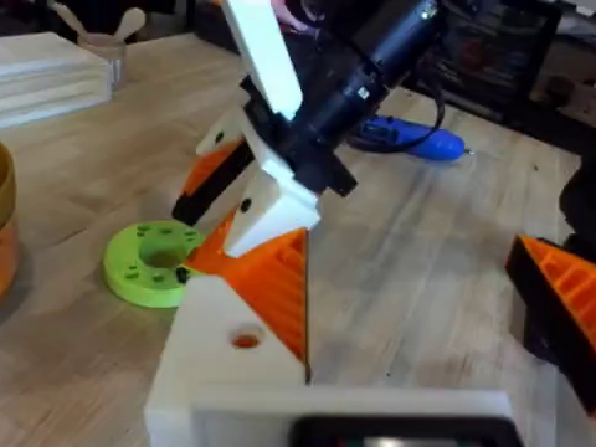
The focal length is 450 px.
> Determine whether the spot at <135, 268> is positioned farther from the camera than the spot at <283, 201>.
Yep
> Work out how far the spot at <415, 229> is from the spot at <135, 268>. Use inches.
12.2 inches
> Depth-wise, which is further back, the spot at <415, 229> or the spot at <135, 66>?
The spot at <135, 66>
